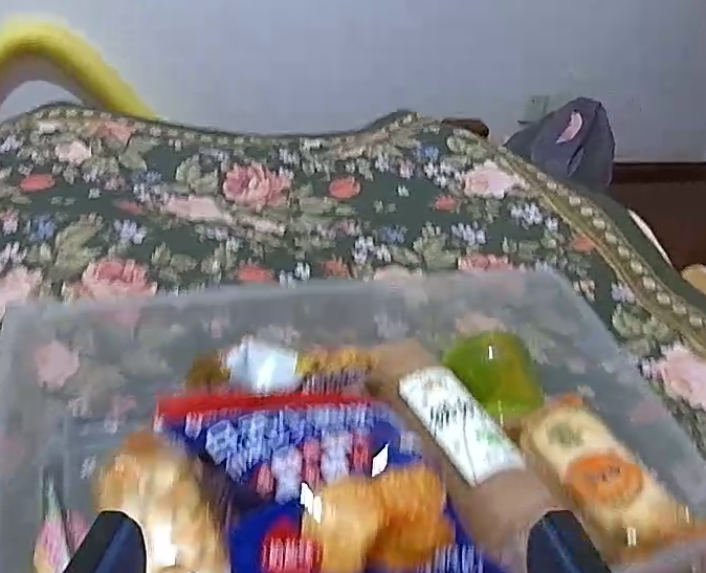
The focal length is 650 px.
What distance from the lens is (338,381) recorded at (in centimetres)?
23.7

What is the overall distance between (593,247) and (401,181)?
0.585ft

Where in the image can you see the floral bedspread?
(235, 212)

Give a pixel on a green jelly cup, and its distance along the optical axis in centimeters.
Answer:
(493,371), 27.5 centimeters

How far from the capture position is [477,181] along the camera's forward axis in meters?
0.564

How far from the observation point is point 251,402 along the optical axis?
0.683 feet

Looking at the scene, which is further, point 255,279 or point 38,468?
point 255,279

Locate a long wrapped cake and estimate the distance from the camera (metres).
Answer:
(460, 426), 0.229 metres

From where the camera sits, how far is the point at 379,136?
633 mm

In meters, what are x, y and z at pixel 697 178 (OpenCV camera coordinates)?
(1.233, -0.414, 2.063)

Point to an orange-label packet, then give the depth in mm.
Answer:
(601, 484), 219 mm

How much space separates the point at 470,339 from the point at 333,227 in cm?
23.5

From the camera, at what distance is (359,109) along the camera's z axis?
1.518m

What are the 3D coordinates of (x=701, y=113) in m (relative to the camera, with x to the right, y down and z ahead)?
(1.182, -0.616, 1.917)

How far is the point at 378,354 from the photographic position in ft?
0.887

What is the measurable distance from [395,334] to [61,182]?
1.059 ft

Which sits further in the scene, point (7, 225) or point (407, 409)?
point (7, 225)

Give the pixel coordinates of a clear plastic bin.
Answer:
(25, 432)

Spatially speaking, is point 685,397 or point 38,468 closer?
point 38,468

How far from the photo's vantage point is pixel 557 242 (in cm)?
48.4

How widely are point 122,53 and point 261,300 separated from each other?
1.176 m

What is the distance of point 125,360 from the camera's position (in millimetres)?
255
